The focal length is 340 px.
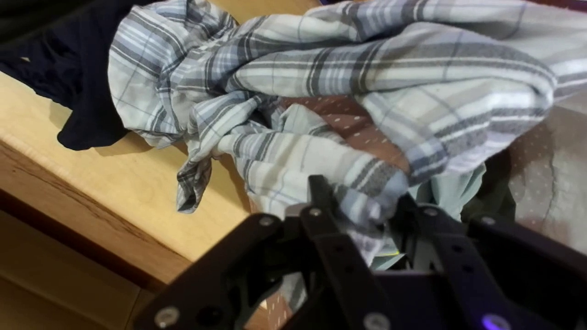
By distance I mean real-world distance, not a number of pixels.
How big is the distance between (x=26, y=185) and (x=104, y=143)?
2.114 feet

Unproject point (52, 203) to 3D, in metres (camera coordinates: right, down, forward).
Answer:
(-0.684, 0.107, 0.949)

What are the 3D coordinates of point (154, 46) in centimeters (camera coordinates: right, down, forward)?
(-17.6, -14.9, 41.9)

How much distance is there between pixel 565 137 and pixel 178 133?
1.526 ft

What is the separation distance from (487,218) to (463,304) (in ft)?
0.190

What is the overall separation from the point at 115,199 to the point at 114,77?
0.226m

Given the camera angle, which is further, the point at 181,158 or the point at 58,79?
the point at 181,158

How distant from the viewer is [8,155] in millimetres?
904

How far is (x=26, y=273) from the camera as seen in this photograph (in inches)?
27.96

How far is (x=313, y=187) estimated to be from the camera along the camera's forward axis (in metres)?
0.153

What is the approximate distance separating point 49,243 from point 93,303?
0.202m

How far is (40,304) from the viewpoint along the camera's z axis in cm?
67.4

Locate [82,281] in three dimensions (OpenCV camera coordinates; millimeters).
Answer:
(-506, 275, 800)

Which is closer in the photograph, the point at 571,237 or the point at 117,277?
the point at 571,237

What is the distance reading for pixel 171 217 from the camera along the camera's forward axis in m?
0.582

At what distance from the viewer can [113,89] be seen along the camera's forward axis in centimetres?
42.5

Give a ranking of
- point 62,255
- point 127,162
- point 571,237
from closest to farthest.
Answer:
1. point 571,237
2. point 127,162
3. point 62,255

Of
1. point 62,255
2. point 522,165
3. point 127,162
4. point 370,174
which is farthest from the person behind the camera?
point 62,255

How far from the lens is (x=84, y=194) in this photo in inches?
21.60

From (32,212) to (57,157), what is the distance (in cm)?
55.9

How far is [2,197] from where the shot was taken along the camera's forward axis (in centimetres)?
89.9

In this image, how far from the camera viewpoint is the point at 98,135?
47.1 cm
